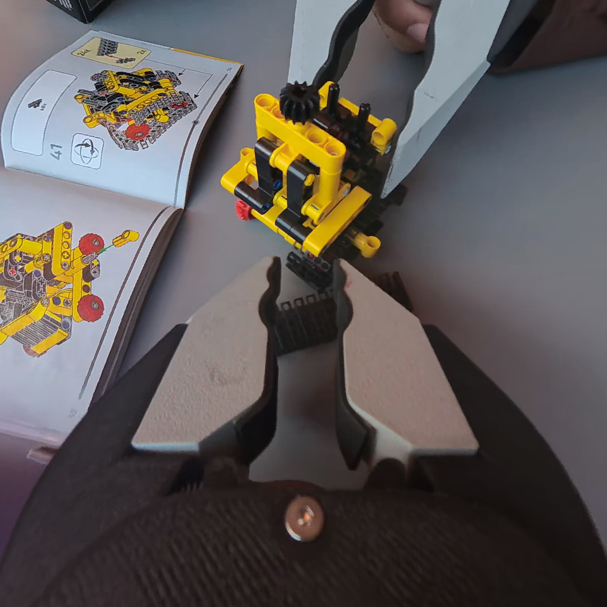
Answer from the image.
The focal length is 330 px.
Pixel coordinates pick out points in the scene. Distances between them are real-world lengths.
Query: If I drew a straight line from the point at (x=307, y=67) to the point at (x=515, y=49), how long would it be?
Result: 18.1cm
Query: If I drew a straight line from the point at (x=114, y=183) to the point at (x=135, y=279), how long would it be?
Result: 6.6cm
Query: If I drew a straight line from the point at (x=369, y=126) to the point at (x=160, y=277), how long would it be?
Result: 12.3cm
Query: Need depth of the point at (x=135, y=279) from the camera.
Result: 14.9cm
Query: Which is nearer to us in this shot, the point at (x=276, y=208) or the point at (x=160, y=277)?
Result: the point at (x=276, y=208)
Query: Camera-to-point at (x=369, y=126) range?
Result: 14.2cm
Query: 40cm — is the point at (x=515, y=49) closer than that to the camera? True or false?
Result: true
